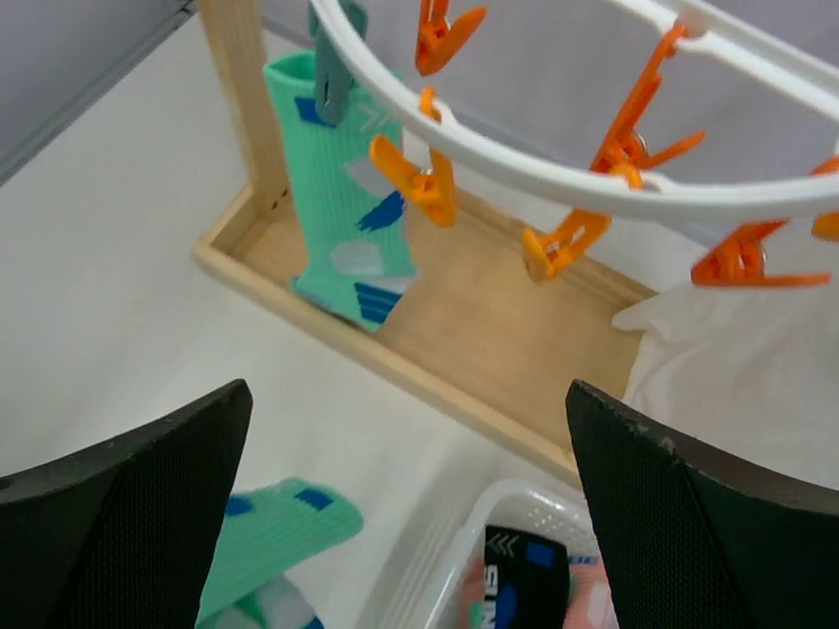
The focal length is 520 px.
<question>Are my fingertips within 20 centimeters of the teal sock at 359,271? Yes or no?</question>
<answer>no</answer>
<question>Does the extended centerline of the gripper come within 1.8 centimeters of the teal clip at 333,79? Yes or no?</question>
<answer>no</answer>
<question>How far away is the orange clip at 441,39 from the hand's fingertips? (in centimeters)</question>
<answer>18.1</answer>
